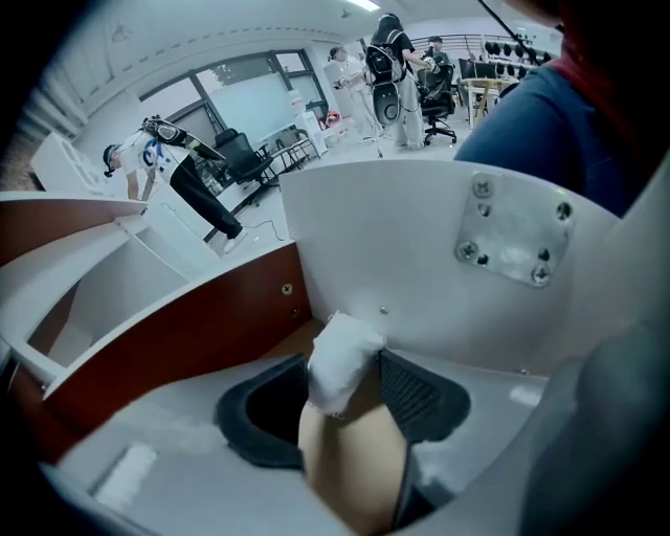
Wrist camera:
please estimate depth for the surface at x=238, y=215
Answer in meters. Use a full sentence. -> The depth of the surface at x=238, y=215 is 2.085 meters.
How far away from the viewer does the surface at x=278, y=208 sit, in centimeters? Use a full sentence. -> Looking through the camera, the surface at x=278, y=208 is about 155.5 centimeters away.
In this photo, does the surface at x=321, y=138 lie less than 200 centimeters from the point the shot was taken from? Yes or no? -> No
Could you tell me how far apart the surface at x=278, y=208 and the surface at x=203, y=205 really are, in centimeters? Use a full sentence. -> The surface at x=203, y=205 lies at a distance from the surface at x=278, y=208 of about 73.3 centimeters.
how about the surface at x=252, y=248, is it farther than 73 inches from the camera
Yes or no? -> No
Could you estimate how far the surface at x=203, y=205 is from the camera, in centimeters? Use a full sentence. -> The distance from the camera to the surface at x=203, y=205 is 105.9 centimeters.
